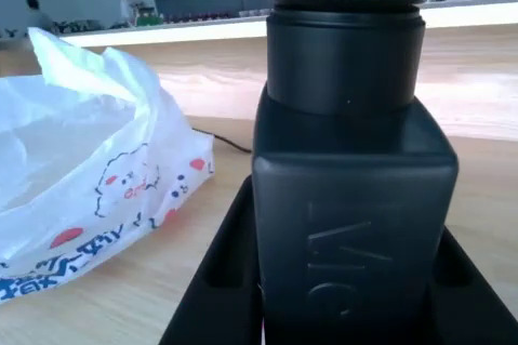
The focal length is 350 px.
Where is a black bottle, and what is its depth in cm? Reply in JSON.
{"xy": [356, 160], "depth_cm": 6.0}
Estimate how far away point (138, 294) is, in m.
0.286
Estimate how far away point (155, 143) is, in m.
0.331
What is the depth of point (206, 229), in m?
0.360
